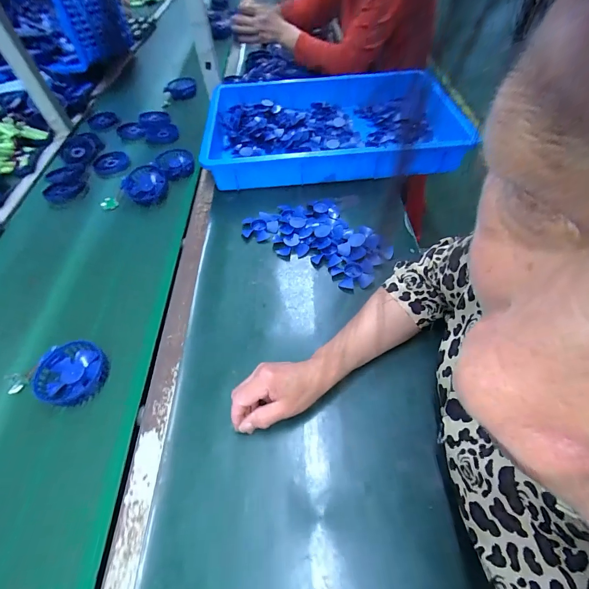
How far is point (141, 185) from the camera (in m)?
0.673
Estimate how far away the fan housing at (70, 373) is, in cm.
45.1
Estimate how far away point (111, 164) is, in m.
0.778
